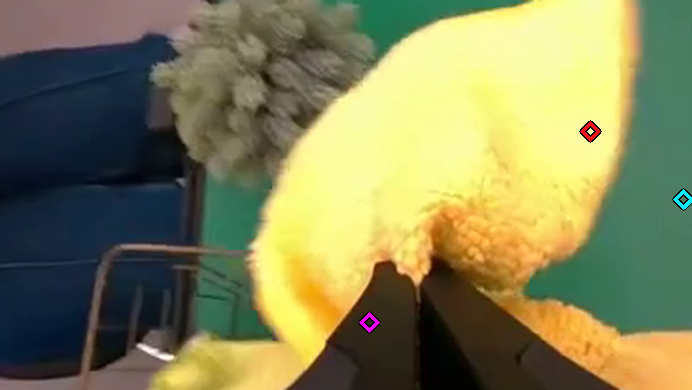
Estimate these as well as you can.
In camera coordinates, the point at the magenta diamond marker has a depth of 0.079 meters.
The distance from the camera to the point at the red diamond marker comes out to 0.103 meters.
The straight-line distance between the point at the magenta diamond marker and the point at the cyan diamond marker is 0.402 meters.
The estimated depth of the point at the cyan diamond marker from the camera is 0.411 meters.
